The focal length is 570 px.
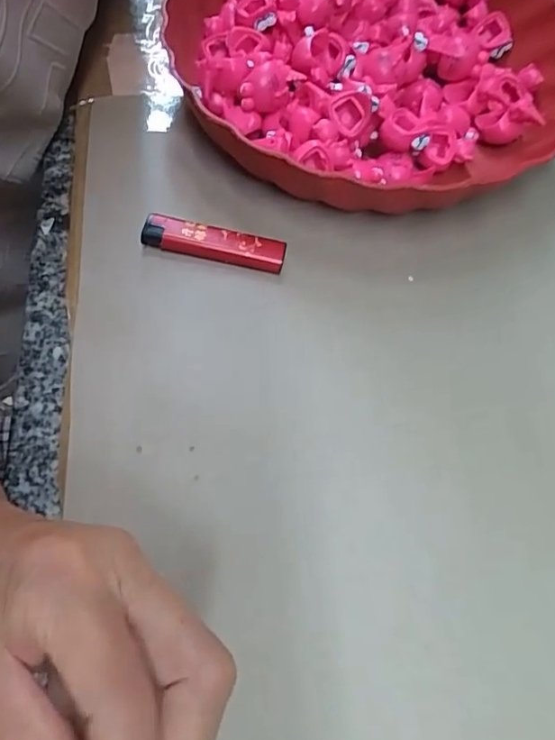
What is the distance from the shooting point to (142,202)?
0.317 meters

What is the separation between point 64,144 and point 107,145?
0.031 m

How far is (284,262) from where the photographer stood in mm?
301

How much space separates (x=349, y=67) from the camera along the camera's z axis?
1.142ft

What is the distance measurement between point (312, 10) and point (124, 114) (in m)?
0.132

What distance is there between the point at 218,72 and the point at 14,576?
0.913 ft

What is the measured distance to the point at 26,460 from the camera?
254 mm

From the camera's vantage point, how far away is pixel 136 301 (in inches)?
11.64

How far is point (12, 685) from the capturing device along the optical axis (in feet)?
0.529

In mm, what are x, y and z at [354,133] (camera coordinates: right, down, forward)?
(41, -131, 316)

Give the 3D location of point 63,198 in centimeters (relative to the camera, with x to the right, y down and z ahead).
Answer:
(-12.7, -10.2, 32.0)

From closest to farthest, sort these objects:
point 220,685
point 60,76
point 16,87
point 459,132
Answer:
point 220,685, point 16,87, point 60,76, point 459,132

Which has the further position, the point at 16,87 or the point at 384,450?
the point at 384,450

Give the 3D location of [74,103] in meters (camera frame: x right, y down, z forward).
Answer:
(-0.134, -0.176, 0.354)

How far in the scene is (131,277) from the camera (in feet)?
0.979

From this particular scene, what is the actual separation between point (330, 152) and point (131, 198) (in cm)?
11.4

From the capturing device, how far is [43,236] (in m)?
0.306

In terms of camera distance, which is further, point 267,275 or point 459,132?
point 459,132

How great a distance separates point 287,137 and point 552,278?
0.563 ft

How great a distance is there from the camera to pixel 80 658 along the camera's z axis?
14.6cm

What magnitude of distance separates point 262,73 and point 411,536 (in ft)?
1.043

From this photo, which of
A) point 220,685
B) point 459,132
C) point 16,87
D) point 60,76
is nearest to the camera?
point 220,685

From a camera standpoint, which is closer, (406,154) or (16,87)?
(16,87)
